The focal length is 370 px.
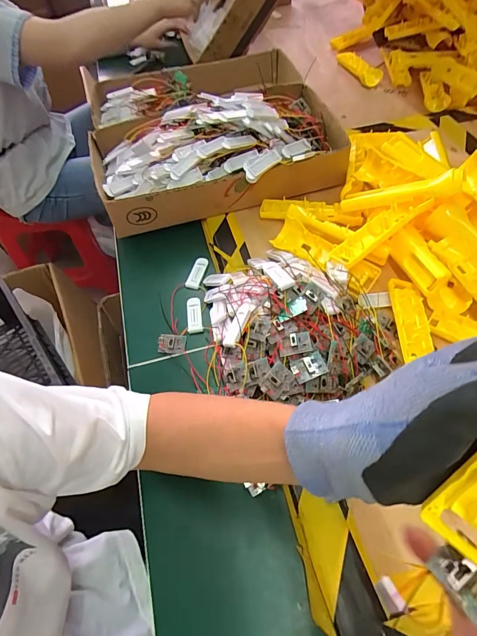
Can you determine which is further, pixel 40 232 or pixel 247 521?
pixel 40 232

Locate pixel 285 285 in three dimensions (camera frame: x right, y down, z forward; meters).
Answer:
(0.058, -0.040, 0.444)

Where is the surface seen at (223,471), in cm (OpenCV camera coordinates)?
(-1.1, 11.4, 27.2)

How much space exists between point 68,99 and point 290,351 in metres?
1.34

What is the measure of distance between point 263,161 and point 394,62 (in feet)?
1.78

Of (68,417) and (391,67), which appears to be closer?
(68,417)

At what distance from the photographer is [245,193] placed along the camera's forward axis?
59.5 centimetres

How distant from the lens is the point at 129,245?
616 millimetres

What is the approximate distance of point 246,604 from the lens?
34.5cm

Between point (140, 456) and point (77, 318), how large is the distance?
79.2 centimetres

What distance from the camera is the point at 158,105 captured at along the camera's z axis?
0.75 metres

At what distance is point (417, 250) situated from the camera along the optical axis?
48.5cm

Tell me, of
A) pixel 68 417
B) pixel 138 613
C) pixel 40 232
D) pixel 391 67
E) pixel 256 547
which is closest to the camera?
pixel 68 417

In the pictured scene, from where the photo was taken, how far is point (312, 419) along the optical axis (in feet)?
0.62

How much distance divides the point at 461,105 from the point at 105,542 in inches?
38.39

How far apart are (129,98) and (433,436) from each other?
0.84 meters

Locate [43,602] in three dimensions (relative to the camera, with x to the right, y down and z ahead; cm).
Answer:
(-17.9, 26.1, 33.5)

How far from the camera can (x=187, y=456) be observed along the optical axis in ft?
0.96

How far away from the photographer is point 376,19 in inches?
31.01

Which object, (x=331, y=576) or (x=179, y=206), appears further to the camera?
(x=179, y=206)

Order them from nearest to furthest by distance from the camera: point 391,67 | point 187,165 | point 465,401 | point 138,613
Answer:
point 465,401, point 138,613, point 187,165, point 391,67

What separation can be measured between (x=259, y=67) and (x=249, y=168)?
419 mm

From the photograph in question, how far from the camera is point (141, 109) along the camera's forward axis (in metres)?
0.74
